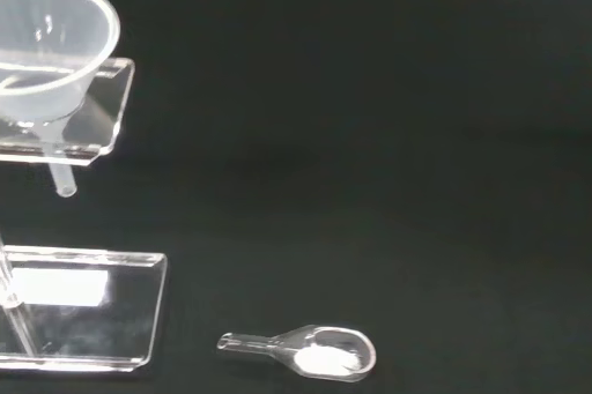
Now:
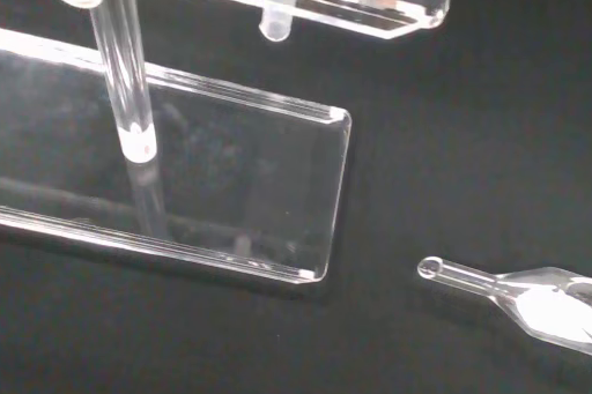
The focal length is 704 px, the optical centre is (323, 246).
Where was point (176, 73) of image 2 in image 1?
[36, 248]
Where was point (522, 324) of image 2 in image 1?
[295, 368]
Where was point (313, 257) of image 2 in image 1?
[140, 349]
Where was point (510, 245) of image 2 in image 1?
[288, 321]
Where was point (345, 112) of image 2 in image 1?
[162, 255]
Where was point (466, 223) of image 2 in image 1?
[255, 312]
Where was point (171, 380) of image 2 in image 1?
out of view
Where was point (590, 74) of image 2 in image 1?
[338, 207]
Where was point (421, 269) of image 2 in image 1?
[219, 344]
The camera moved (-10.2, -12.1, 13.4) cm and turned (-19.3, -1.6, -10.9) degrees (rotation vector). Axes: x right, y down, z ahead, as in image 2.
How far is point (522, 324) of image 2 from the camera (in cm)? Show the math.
Match in image 1: (295, 368)
Lens distortion: small
With the camera's turn undone = (295, 368) rotated by (19.3, 1.6, 10.9) degrees = (315, 124)
Parallax in x = 315 - 522 = -207 px
Pixels from centre = 315 - 323 = -8 px
Depth = (focal length · move right - pixels from centre · move ahead) / parallax = (704 · (-10.2) - (-8) · 13.4) / (-207) = (-7180.8 - (-107.2)) / (-207) = -7073.6 / (-207) = 34.2 cm
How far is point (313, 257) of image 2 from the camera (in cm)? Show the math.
Match in image 1: (140, 349)
Lens distortion: small
With the camera's turn undone = (140, 349) rotated by (19.3, 1.6, 10.9) degrees = (165, 76)
Parallax in y = 76 - 257 = -181 px
Pixels from centre = 76 - 246 = -170 px
Depth = (focal length · move down - pixels from centre · move ahead) / parallax = (704 · (-12.1) - (-170) · 13.4) / (-181) = (-8518.4 - (-2278)) / (-181) = -6240.4 / (-181) = 34.5 cm
